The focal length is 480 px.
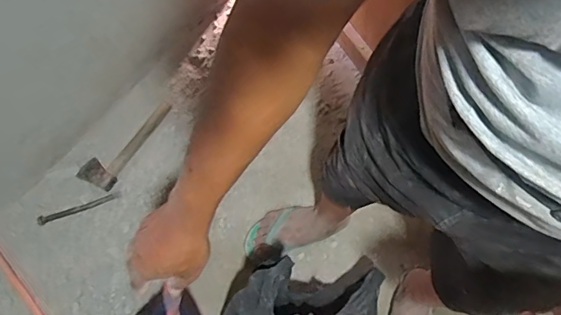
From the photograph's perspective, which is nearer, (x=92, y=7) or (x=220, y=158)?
(x=220, y=158)

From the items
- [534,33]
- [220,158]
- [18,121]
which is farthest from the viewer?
[18,121]

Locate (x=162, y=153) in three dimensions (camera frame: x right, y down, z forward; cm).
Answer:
(-32.7, -1.2, 132.5)

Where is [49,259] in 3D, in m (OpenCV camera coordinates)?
(-0.570, 0.252, 1.184)

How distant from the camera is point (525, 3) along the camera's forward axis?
0.209 metres

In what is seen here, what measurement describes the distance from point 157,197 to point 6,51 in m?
0.502

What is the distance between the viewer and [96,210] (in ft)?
4.110

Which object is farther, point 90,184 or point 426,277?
point 90,184

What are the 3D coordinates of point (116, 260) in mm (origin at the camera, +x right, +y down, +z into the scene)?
(-415, 259, 1210)

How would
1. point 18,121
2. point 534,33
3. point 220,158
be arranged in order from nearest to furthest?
point 534,33
point 220,158
point 18,121

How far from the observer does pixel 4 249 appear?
1172mm

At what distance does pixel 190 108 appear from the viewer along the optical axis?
1.394m

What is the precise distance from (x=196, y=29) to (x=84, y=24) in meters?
0.369

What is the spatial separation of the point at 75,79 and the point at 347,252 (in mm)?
852

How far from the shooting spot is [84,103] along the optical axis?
1325 mm

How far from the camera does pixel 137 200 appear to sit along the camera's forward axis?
50.13 inches

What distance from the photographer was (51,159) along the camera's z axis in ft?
4.238

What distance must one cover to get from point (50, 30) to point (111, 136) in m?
0.328

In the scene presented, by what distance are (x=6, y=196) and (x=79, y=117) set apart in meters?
0.275

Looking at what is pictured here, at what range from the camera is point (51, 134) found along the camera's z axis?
50.34 inches

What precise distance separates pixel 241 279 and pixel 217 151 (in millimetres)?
784

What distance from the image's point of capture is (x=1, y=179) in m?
1.204

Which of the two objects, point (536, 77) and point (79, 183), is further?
point (79, 183)
